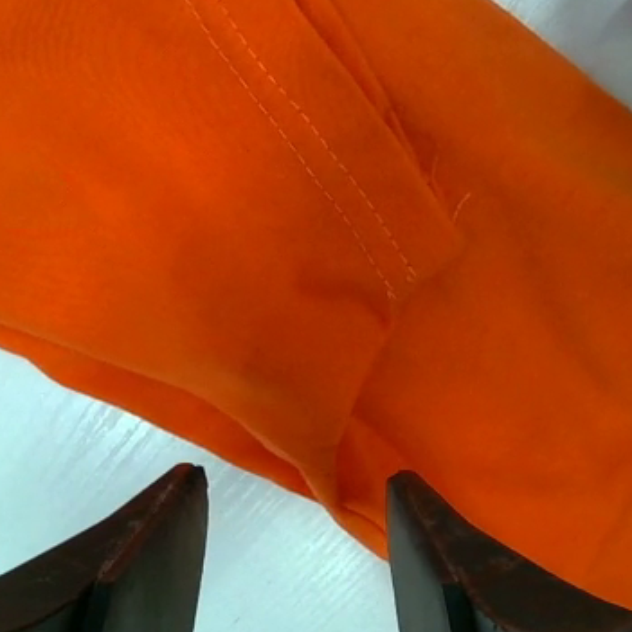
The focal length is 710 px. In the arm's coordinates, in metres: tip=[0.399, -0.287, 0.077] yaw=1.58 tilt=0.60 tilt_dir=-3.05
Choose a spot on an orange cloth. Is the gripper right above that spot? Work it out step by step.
Orange cloth: pixel (292, 206)
Going straight down, the gripper lands at: (308, 423)
Offset right in the picture ≈ -0.004 m
Offset up in the picture ≈ 0.053 m
Picture right, in the arm's axes = (cos(yaw), sin(yaw)) = (cos(1.58), sin(1.58)) = (-0.009, 1.000)
Picture up, in the arm's axes = (-sin(yaw), cos(yaw)) = (-1.000, -0.009)
Move = offset right · picture right + offset up · picture up = -0.004 · (-0.009, 1.000) + 0.053 · (-1.000, -0.009) = (-0.053, -0.004) m
New position = tip + move = (0.399, -0.287) + (-0.053, -0.004) = (0.346, -0.291) m
Length of the move = √((-0.053)² + (-0.004)²) = 0.053 m
Lined up (within 0.02 m)? 0.053 ≥ 0.02, so no
